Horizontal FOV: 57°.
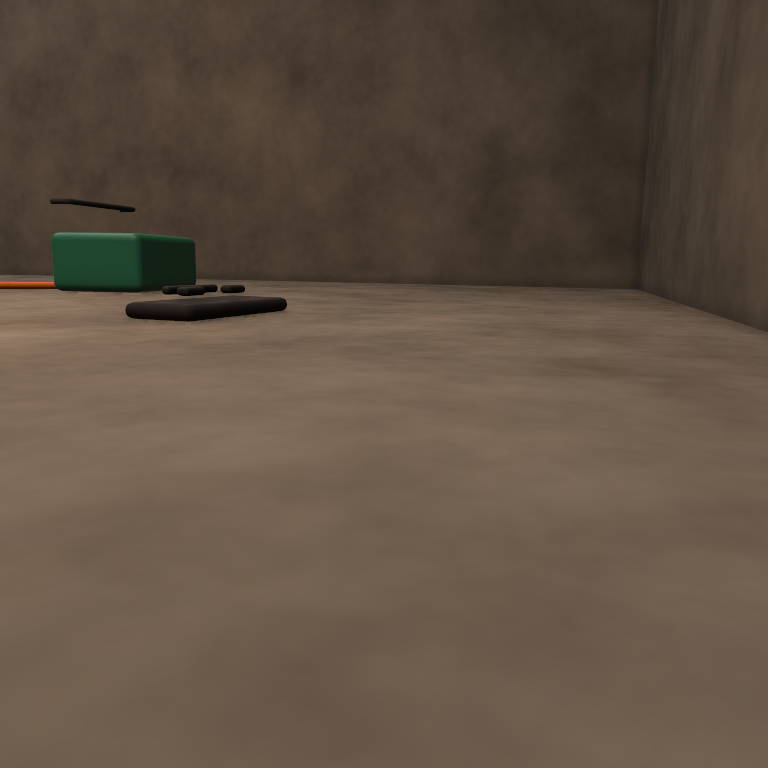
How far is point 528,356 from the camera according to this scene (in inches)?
28.94

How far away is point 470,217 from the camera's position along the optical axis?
2.976 metres

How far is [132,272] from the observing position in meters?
1.907

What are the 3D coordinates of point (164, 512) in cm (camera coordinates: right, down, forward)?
(-8.3, 4.9, 26.8)

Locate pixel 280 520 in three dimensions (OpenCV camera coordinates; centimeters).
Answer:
(-3.8, 5.0, 26.1)

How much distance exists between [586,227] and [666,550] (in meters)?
2.817

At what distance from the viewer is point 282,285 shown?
266.7 centimetres

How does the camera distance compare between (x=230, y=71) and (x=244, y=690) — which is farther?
(x=230, y=71)

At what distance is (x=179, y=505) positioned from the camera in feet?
0.904

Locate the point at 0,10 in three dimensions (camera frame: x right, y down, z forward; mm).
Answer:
(-1806, -1758, 3339)

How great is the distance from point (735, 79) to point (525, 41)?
5.450 ft

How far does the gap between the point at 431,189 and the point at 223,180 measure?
957 millimetres

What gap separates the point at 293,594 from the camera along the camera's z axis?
0.669ft

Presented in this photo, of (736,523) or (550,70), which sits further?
(550,70)

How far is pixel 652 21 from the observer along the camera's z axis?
2697 millimetres

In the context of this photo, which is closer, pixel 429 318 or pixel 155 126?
pixel 429 318

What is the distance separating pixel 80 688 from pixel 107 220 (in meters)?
3.561

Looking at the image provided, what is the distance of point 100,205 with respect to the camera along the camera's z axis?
207.7 centimetres

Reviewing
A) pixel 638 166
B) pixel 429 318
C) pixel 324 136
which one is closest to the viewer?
pixel 429 318

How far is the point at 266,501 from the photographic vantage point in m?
0.282

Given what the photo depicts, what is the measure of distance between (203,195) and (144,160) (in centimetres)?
33.5

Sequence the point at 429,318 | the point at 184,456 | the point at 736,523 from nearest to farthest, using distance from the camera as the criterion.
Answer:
1. the point at 736,523
2. the point at 184,456
3. the point at 429,318

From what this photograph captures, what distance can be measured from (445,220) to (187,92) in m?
1.311
